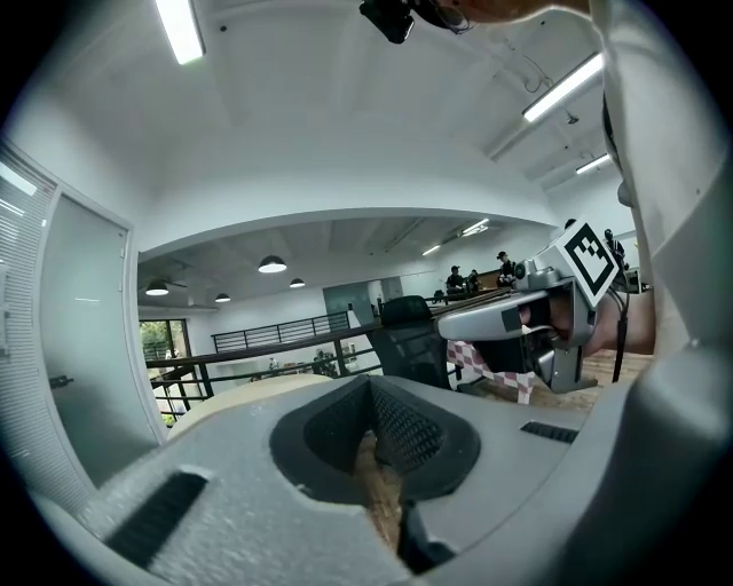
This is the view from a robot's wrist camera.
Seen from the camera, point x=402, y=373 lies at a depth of 43 in.
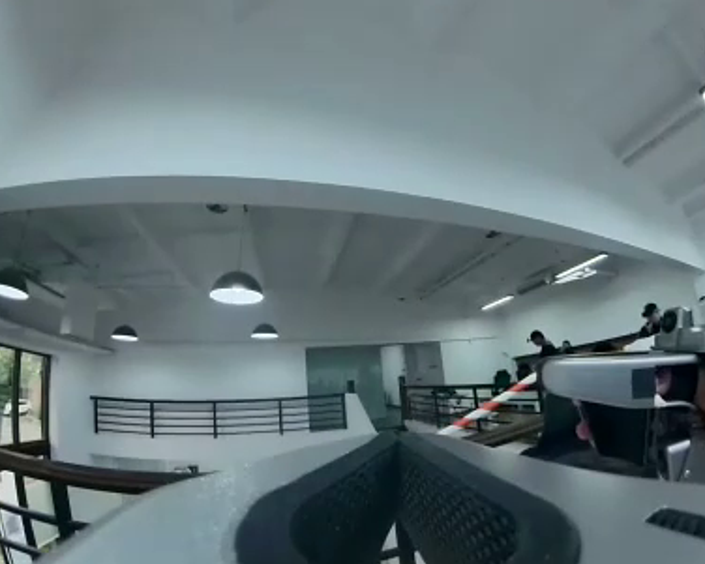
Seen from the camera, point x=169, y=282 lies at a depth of 221 in.
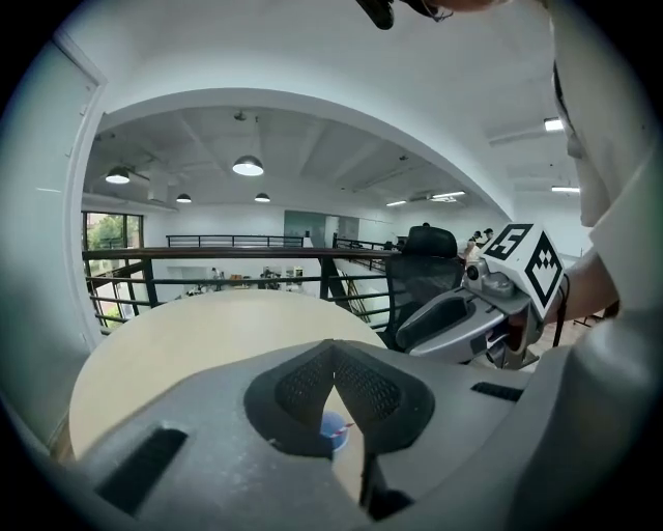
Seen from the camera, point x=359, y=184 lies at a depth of 249 in.
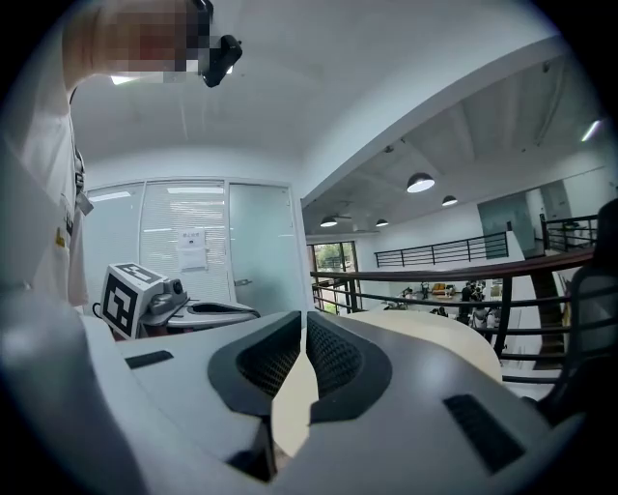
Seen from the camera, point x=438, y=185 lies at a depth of 178 in.
